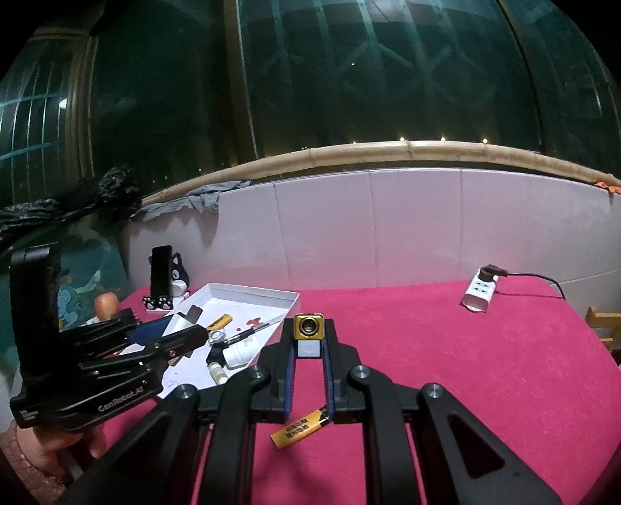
i need the depth for the spot at x=372, y=377
Answer: 2.8 inches
I want to know how far the gold-capped lighter located at x=308, y=330 is from the camera.
Answer: 4.1 inches
Of the spot at x=448, y=177 and the counter located at x=465, y=349, which sits deeper in the scene?
Answer: the spot at x=448, y=177
I want to know how far the counter located at x=465, y=349 is from the spot at x=372, y=377.
Answer: 13.0 inches
Along the viewing direction, how far away is the spot at x=461, y=129?
Answer: 20.3 inches
Depth-wise, how much farther is the spot at x=155, y=182 than the spot at x=431, y=143?
Answer: 13.1 inches
I want the depth gap: how far behind the spot at x=416, y=203 is the spot at x=311, y=93?
Answer: 5.1 inches
How far do you reckon the spot at x=431, y=143 is from the spot at x=155, y=182?
Answer: 36.4 inches
